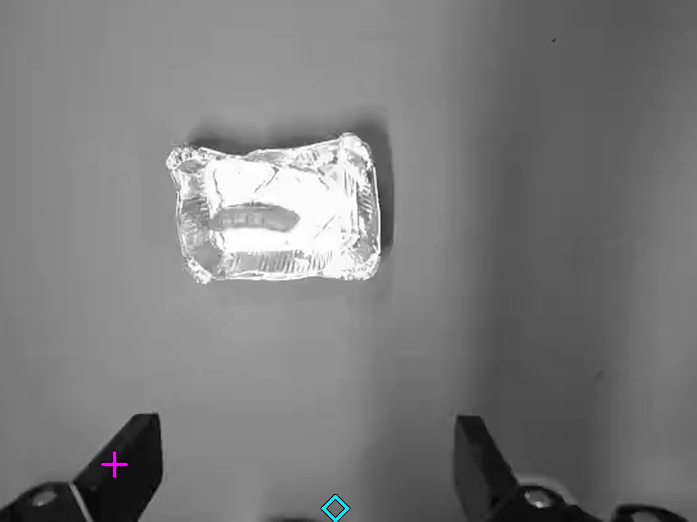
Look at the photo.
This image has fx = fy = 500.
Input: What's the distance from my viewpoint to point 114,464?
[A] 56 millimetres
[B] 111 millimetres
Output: [B]
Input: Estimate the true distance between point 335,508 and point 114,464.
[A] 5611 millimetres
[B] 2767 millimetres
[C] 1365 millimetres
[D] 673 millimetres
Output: [D]
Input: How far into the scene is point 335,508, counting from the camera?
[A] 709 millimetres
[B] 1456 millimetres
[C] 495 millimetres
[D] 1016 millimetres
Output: [A]
